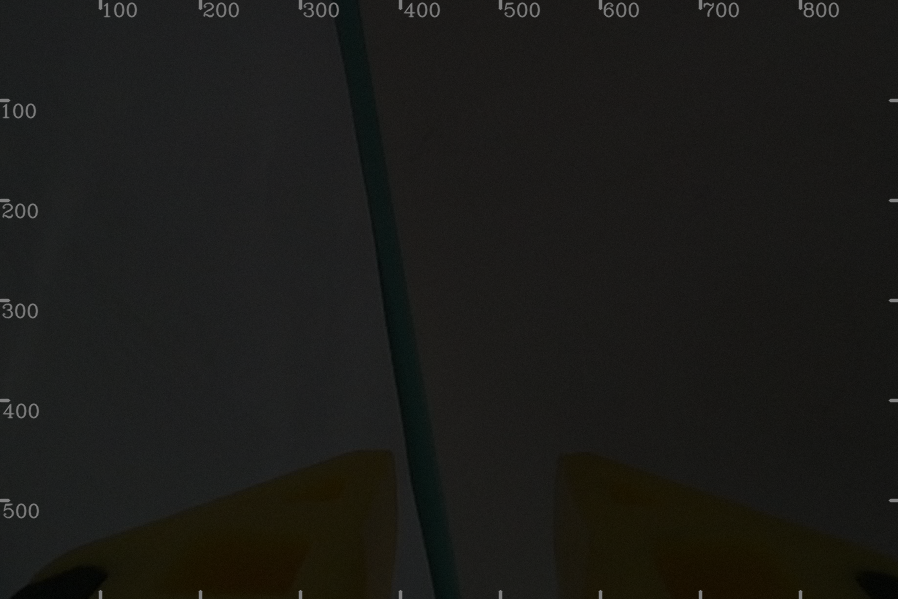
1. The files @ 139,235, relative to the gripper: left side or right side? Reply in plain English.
It's left for the files @ 139,235.
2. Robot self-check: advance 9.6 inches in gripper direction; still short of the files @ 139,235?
No
